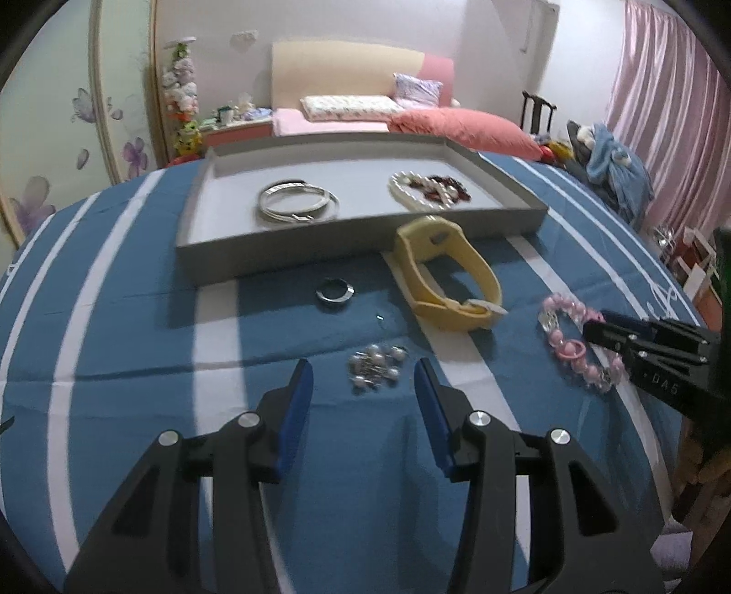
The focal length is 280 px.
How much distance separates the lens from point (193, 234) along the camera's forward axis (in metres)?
0.179

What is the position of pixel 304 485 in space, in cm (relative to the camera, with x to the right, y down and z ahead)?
(-2.6, 8.1, 10.0)

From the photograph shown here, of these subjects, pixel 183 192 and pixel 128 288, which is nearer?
pixel 128 288

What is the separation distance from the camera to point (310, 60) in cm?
144.8

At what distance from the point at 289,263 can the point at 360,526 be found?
0.158 m

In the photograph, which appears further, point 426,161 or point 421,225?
point 426,161

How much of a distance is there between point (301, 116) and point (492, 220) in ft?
6.046

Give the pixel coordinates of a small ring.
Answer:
[334,291]

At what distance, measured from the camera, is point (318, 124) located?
143.1cm

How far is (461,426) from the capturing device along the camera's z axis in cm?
7.5

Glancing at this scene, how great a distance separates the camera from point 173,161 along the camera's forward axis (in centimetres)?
145.1

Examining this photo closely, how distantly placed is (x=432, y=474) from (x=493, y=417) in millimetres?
56

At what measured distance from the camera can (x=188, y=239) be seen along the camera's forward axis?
164 millimetres

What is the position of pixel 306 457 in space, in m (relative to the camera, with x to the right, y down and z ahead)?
(-0.026, 0.071, 0.109)

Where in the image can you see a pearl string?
(406, 189)

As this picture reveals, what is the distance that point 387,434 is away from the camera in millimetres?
120

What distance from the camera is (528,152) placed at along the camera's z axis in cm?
112.8

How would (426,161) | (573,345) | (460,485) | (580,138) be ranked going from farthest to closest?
(580,138) → (426,161) → (573,345) → (460,485)

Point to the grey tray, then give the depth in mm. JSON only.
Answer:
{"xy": [273, 255], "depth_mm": 171}

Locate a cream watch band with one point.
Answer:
[450,278]

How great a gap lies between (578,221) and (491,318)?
1.049 ft
